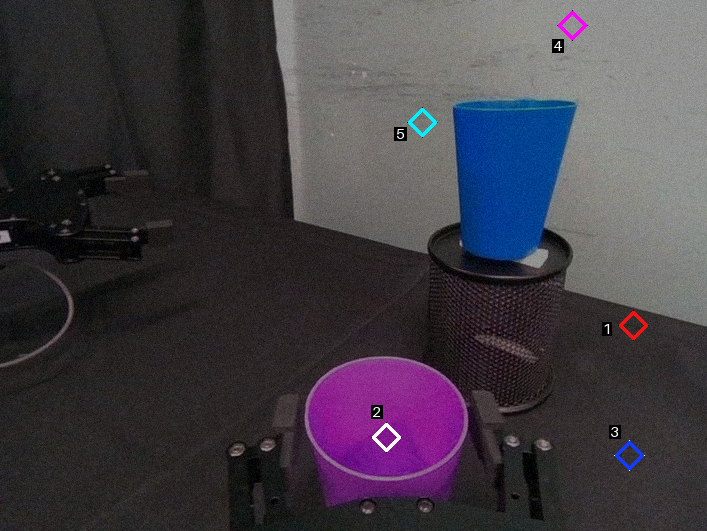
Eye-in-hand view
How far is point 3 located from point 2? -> 159 millimeters
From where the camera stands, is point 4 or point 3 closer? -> Point 3
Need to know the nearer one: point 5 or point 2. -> Point 2
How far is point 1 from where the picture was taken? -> 355 millimeters
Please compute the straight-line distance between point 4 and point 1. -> 439 millimeters
